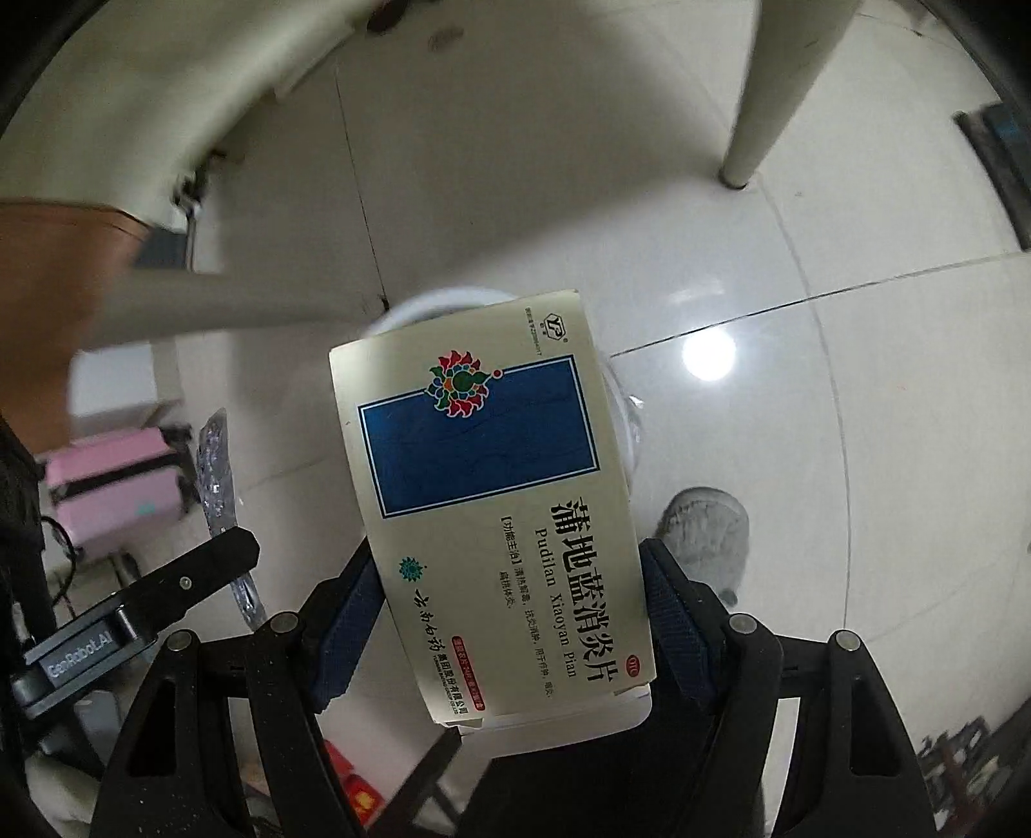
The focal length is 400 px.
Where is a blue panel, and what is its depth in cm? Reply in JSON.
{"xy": [490, 490], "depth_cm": 9.8}
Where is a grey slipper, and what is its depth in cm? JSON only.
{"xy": [706, 535], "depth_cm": 46.7}
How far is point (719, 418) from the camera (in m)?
0.455
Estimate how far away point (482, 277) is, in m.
0.523
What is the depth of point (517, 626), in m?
0.099
